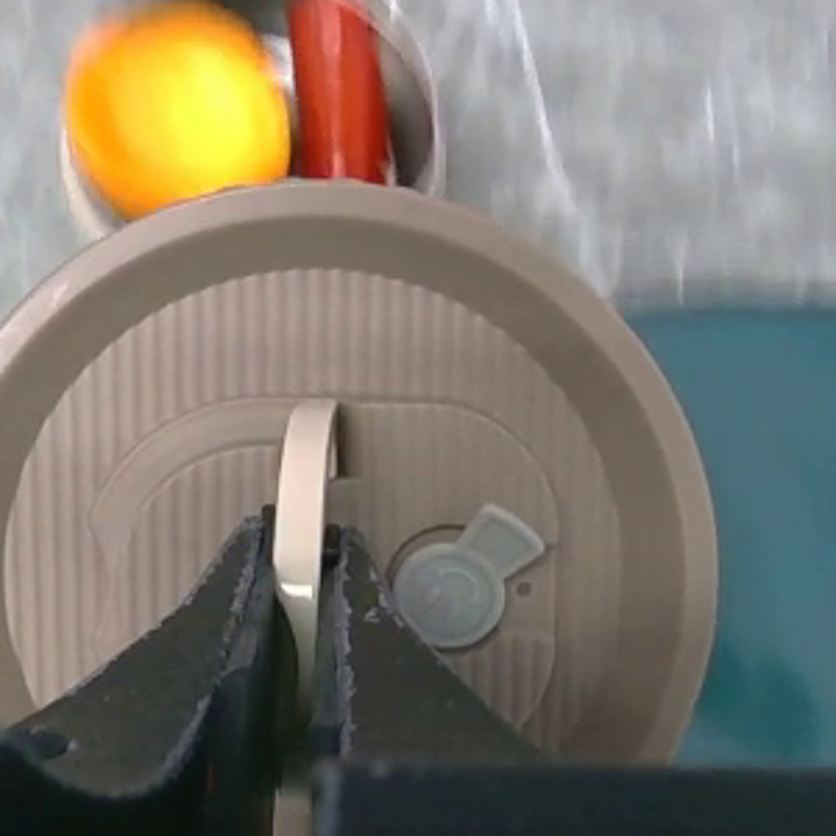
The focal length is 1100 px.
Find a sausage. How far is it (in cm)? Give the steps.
Location: (338, 76)
Edges: (296, 85), (382, 82)
Size in pixels = sqrt((382 - 296)**2 + (85 - 82)**2) = 86 px
Real size ~ 2.6 cm
Depth = focal length * real size / size in pixels = 1100 * 2.6 / 86 = 33.3 cm
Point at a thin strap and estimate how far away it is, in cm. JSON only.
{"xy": [302, 466], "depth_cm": 13.5}
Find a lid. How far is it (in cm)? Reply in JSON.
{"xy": [163, 466], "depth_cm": 15.7}
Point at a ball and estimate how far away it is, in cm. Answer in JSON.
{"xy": [176, 104], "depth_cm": 31.3}
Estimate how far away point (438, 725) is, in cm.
8.1
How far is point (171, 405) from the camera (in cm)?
15.8
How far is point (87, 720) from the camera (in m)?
0.08
